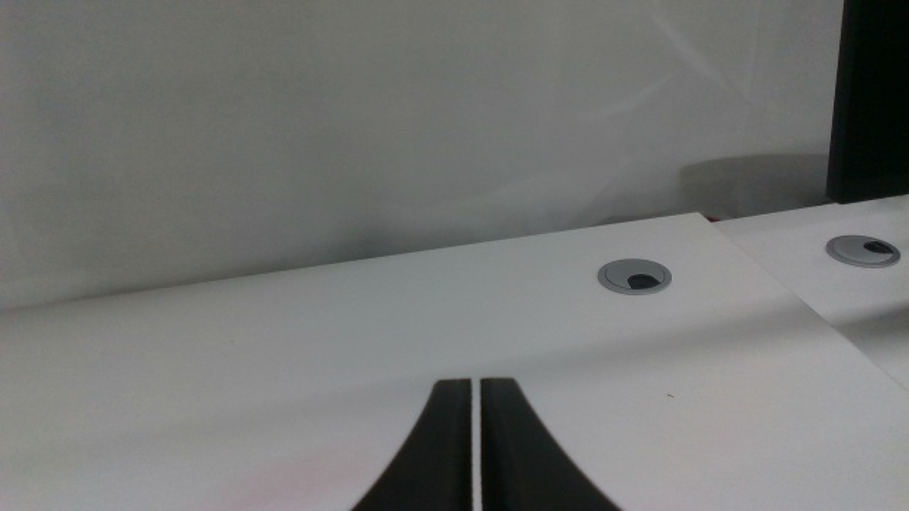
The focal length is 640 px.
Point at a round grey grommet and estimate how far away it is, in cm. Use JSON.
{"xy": [629, 276], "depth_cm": 52.4}
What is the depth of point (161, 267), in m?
0.574
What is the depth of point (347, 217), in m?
0.593
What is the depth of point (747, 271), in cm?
51.9
